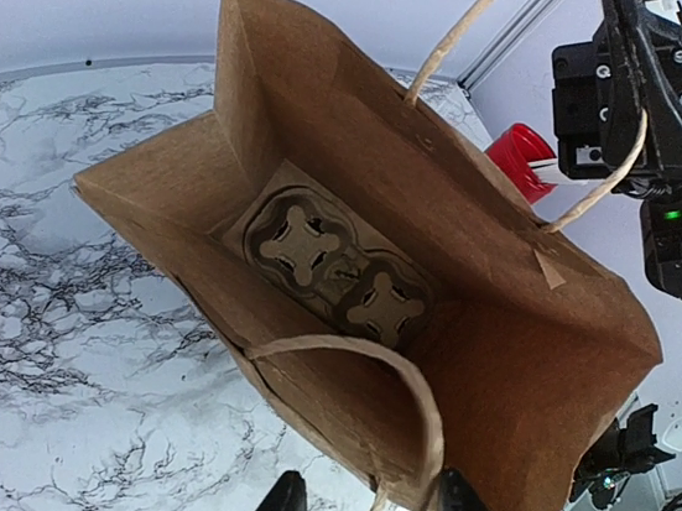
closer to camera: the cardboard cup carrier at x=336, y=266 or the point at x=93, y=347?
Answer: In the depth comparison of the cardboard cup carrier at x=336, y=266 and the point at x=93, y=347, the closer one is the point at x=93, y=347.
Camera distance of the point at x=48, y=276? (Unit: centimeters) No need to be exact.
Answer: The estimated depth of the point at x=48, y=276 from the camera is 34 centimeters.
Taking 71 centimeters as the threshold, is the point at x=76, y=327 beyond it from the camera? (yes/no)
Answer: no
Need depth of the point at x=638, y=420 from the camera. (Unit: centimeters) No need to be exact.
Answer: The point at x=638, y=420 is at a depth of 45 centimeters.
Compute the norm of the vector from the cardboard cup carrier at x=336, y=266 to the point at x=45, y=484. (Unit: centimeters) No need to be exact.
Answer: The vector from the cardboard cup carrier at x=336, y=266 to the point at x=45, y=484 has a length of 35 centimeters.
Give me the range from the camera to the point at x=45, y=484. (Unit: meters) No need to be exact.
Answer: Seen from the camera, the point at x=45, y=484 lies at a depth of 0.26 meters.
